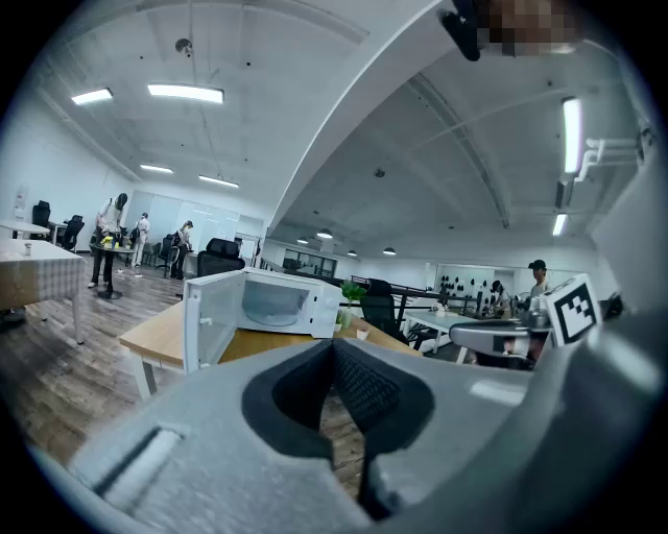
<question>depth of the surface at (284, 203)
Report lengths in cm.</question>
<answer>285.7 centimeters</answer>
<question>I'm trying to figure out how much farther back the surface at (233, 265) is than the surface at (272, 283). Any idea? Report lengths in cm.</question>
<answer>90.7 centimeters</answer>
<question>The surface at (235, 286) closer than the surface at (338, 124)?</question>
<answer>yes</answer>
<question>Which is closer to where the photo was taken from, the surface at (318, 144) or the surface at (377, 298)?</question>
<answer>the surface at (318, 144)</answer>
